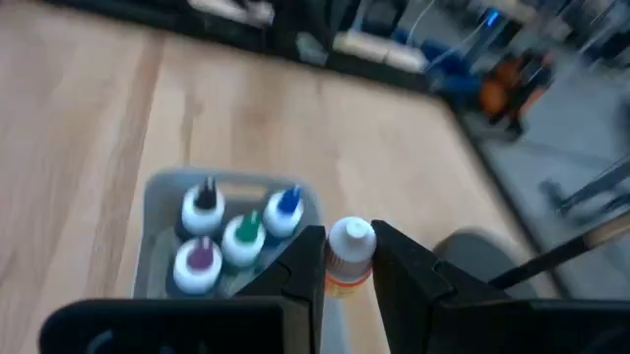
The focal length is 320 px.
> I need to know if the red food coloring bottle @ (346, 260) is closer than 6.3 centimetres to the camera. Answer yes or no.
no
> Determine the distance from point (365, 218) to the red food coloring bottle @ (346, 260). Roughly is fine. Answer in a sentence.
They're about 31 centimetres apart.
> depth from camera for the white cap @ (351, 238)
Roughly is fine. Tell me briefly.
Looks like 9 centimetres.
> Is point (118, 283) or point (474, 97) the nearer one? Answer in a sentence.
The closer one is point (118, 283).
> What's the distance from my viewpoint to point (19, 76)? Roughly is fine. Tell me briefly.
33 centimetres, roughly.
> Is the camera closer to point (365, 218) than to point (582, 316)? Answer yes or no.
no
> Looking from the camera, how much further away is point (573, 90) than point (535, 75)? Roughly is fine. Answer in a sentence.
It's 170 centimetres farther away.
